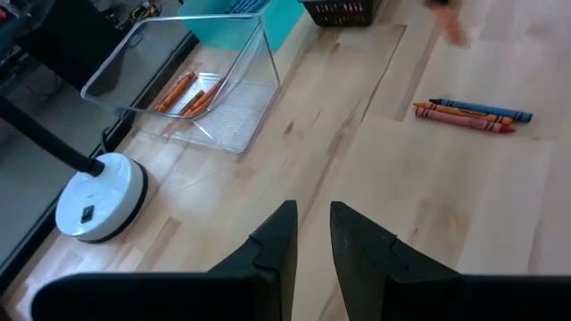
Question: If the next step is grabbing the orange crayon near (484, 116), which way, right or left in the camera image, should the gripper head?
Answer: right

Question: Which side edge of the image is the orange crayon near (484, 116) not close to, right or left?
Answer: left

